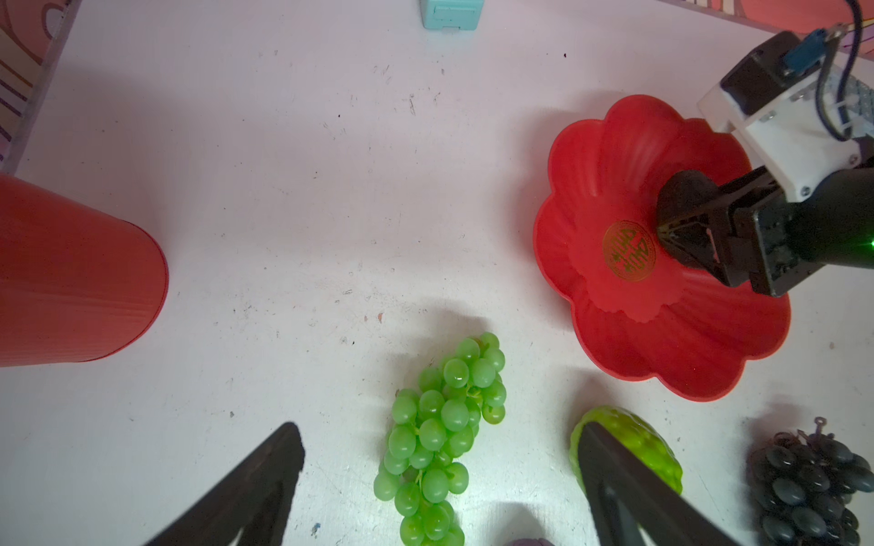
If you ran np.flipud on the photo, which side would the bumpy green ball appear on, left or right? Format: JSON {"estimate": "right"}
With x increasing rightward, is the step dx from the bumpy green ball to the image centre positive? Format: JSON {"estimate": "no"}
